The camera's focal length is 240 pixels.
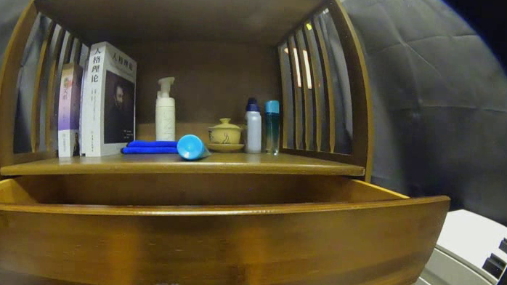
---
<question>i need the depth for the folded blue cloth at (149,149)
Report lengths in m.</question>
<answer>It's 0.439 meters away.</answer>
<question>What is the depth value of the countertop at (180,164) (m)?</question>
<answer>I'd estimate 0.263 meters.</answer>
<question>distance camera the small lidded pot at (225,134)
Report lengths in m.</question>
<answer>0.512 meters, roughly.</answer>
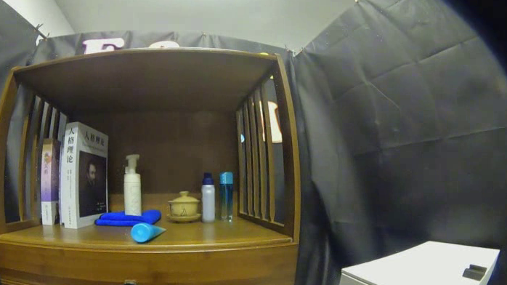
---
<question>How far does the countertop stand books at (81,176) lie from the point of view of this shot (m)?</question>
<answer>0.422 meters, roughly.</answer>
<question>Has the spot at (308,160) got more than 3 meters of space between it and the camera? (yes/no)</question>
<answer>no</answer>
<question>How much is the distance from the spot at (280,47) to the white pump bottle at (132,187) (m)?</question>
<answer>Around 1.859 meters.</answer>
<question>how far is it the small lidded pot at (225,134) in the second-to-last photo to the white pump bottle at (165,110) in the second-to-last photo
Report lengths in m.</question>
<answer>Just about 0.145 meters.</answer>
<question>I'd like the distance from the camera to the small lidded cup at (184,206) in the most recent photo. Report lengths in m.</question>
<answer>It's 0.534 meters away.</answer>
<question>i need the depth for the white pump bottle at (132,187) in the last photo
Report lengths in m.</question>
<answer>It's about 0.527 meters away.</answer>
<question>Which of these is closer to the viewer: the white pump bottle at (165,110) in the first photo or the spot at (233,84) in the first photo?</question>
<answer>The white pump bottle at (165,110) in the first photo, I think.</answer>
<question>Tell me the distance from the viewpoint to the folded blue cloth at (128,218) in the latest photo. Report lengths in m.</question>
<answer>Estimated at 0.455 meters.</answer>
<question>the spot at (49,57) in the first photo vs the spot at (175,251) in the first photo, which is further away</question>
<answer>I think the spot at (49,57) in the first photo.</answer>
